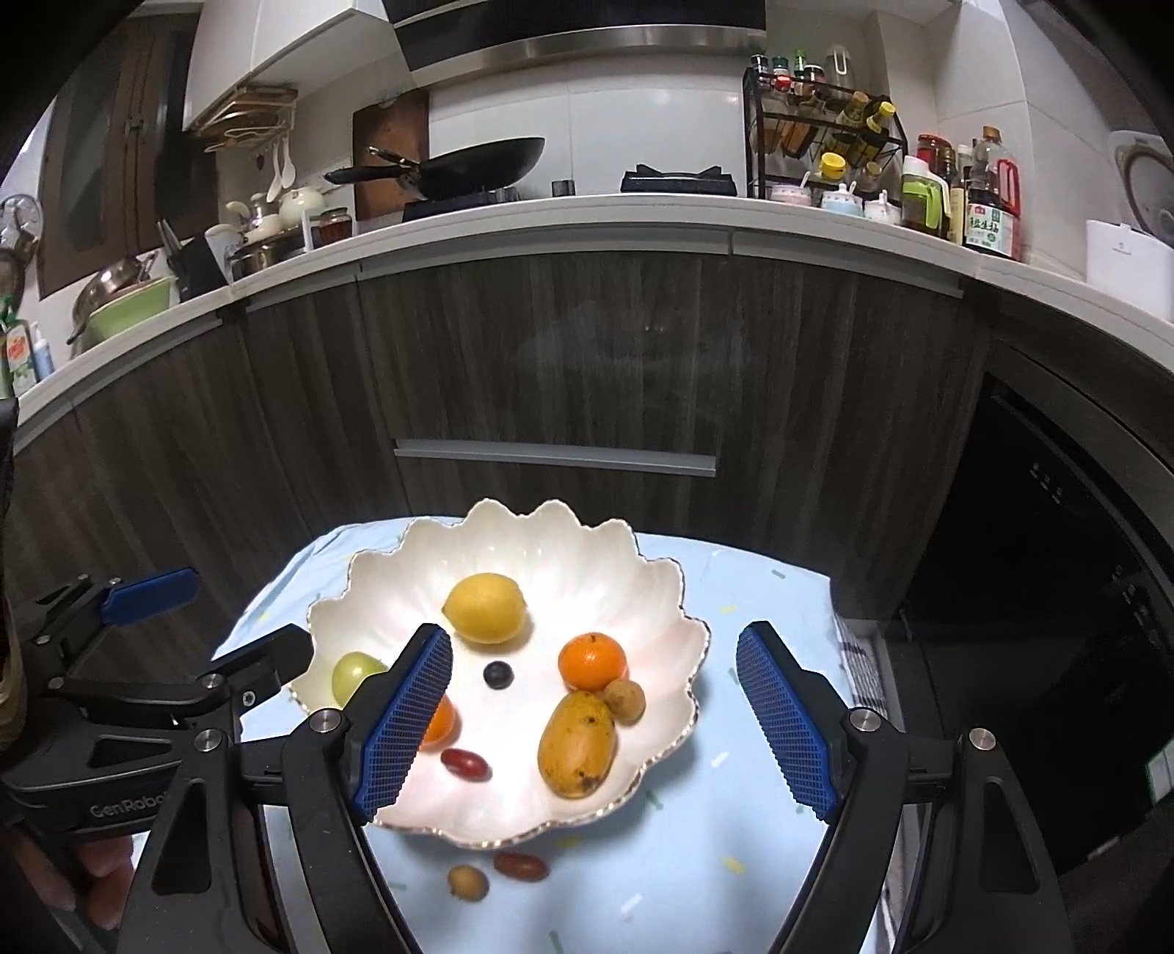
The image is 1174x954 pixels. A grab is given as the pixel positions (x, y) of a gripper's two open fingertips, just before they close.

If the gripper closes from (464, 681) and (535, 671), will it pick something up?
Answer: Yes

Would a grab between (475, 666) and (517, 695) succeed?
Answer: No

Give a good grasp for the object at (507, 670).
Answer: [[474, 687], [522, 666]]

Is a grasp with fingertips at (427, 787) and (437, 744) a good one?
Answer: No

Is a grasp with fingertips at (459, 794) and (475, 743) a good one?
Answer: Yes

